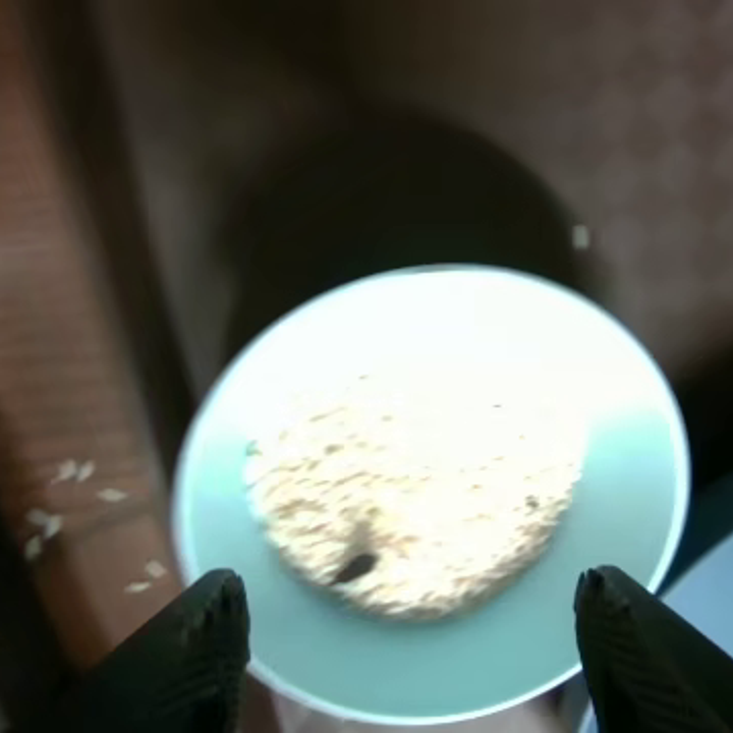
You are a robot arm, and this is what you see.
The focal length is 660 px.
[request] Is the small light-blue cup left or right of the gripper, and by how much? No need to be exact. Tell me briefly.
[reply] 5 millimetres right, roughly.
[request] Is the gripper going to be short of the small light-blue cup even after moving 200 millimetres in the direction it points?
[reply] no
